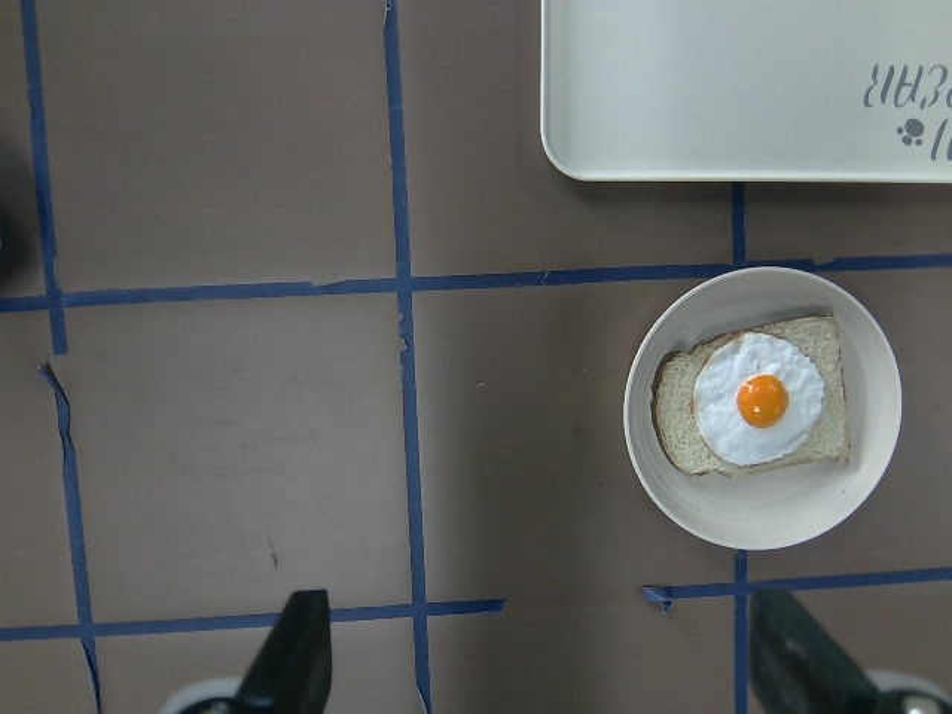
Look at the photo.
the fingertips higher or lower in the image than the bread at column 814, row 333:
lower
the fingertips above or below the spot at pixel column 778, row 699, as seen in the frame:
above
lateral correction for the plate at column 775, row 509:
right
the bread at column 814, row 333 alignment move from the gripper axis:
right by 8.6 in, then up by 1.5 in
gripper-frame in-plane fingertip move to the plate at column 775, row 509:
right by 7.9 in, then down by 3.6 in
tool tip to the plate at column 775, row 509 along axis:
13.2 in
